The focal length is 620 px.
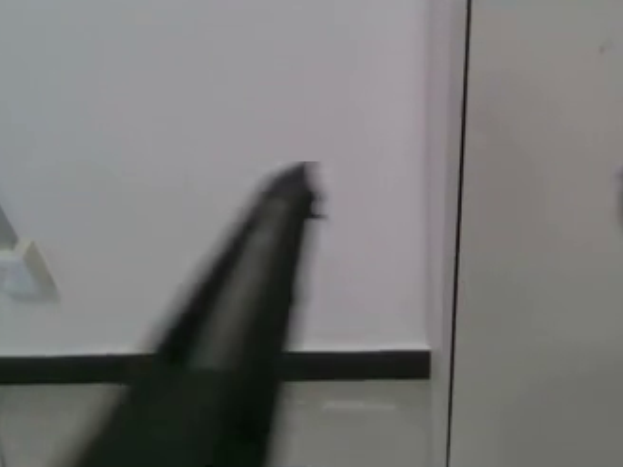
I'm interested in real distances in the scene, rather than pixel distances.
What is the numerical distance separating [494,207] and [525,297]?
0.363 ft

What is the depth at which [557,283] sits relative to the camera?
506 millimetres

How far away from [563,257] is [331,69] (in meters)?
0.351

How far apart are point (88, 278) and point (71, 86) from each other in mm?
308

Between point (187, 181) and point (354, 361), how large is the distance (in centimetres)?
40.8

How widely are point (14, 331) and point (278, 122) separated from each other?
570mm

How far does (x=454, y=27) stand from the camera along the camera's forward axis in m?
0.364

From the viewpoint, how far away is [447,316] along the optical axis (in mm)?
543

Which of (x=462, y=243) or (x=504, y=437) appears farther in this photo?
(x=504, y=437)

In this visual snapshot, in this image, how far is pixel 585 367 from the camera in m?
0.585

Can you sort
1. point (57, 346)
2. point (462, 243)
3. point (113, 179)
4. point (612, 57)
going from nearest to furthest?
point (612, 57) < point (462, 243) < point (113, 179) < point (57, 346)

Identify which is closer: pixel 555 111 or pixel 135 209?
pixel 555 111

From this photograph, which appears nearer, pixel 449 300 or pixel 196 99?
pixel 449 300

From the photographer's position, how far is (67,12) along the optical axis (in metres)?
0.695

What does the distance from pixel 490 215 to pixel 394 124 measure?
0.303 m

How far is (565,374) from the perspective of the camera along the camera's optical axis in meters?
0.595

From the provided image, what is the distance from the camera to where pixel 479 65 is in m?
0.378

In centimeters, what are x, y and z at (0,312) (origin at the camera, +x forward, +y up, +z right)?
(101.2, -11.5, -45.4)

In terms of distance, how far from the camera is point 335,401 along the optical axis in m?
1.028

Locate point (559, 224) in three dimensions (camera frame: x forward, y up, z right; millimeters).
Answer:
(462, 6, 193)

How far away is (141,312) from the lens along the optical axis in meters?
0.988

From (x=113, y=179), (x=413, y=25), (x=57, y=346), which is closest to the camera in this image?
(x=413, y=25)

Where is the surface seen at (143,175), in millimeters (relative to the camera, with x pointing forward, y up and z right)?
(821, 74, -207)
